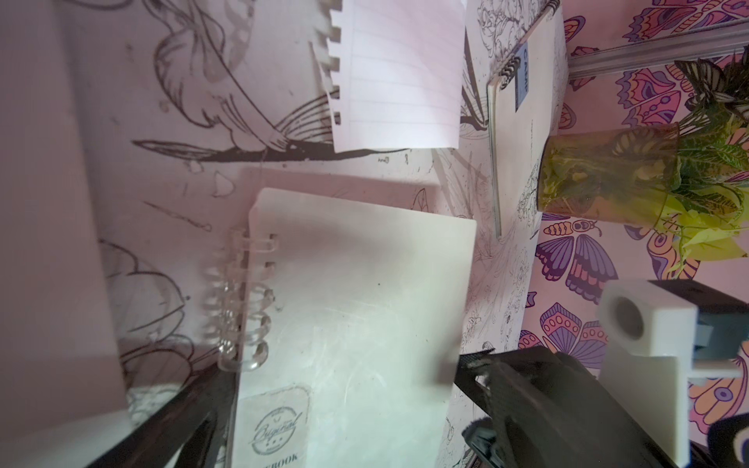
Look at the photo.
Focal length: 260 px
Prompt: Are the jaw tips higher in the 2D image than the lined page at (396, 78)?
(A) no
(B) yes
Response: A

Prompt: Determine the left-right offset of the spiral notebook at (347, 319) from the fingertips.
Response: left by 0.7 cm

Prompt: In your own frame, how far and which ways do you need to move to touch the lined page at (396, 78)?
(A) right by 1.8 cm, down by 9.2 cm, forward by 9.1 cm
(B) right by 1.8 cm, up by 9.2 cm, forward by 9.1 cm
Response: B

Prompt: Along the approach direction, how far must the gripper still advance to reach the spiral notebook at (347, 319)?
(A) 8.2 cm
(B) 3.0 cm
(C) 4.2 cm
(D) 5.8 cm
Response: B

